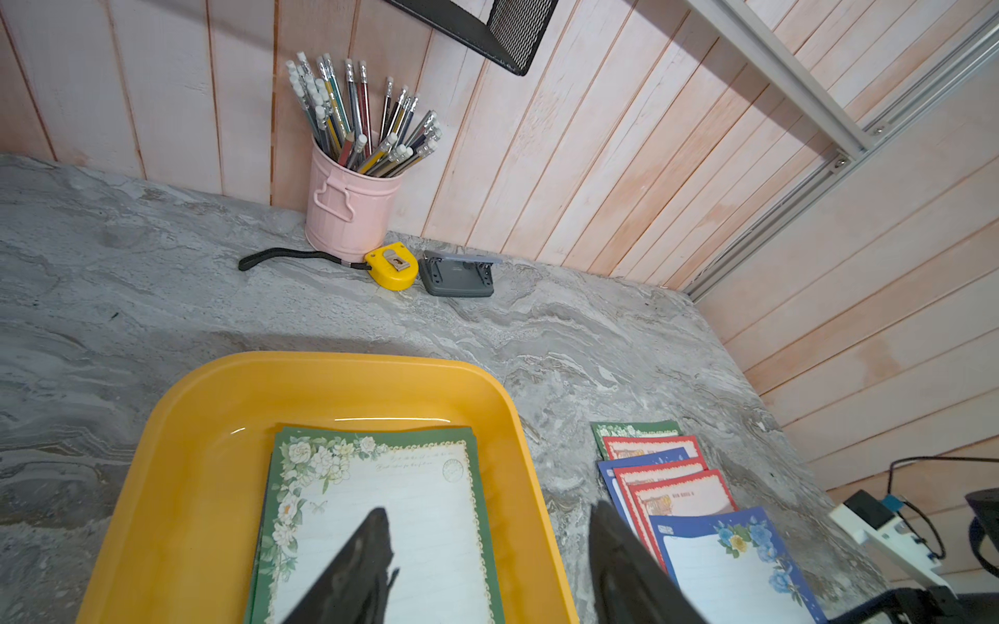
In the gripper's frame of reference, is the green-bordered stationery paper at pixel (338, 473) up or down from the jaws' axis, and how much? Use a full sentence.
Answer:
The up/down move of the end effector in its own frame that lines it up with the green-bordered stationery paper at pixel (338, 473) is 0.138 m down.
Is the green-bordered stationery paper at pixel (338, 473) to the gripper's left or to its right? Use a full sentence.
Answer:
With the gripper as reference, the green-bordered stationery paper at pixel (338, 473) sits to the left.
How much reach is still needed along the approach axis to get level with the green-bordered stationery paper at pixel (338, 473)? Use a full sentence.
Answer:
The approach-axis offset between the TCP and the green-bordered stationery paper at pixel (338, 473) is 0.133 m.
